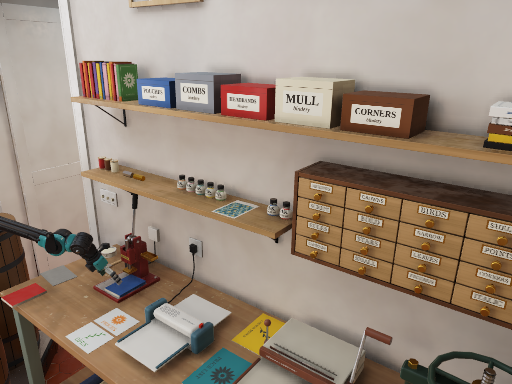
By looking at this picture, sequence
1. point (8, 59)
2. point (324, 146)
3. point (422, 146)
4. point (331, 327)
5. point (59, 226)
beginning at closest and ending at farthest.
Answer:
point (422, 146) → point (324, 146) → point (331, 327) → point (8, 59) → point (59, 226)

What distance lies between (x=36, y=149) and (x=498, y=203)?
3.359 metres

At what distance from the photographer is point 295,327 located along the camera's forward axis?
1.461 meters

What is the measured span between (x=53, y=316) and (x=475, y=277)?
1.562 metres

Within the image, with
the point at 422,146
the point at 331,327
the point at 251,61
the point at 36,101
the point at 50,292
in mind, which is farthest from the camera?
the point at 36,101

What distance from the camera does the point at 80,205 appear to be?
3.717 metres

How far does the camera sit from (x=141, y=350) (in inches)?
55.12

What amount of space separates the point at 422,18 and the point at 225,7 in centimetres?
69.7

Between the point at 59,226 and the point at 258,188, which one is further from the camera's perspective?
the point at 59,226

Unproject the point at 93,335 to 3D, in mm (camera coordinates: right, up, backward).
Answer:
(-629, -556, -1528)

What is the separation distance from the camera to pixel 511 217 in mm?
909

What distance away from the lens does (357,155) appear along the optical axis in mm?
1274

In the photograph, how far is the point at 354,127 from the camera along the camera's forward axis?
1.077m

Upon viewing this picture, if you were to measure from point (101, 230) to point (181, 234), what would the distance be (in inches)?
28.27

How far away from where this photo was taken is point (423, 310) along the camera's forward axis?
127.7cm

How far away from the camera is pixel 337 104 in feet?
3.698

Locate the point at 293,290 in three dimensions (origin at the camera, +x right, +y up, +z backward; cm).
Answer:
(15.1, -39.6, -158.5)

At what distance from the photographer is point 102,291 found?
1.782m

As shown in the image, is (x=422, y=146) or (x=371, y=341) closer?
(x=422, y=146)

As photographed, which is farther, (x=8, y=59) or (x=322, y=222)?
(x=8, y=59)

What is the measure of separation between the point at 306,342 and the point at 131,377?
0.609 meters

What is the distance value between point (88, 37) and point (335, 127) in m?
1.452

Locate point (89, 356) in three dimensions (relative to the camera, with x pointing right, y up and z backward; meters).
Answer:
(-0.601, -0.593, -1.424)
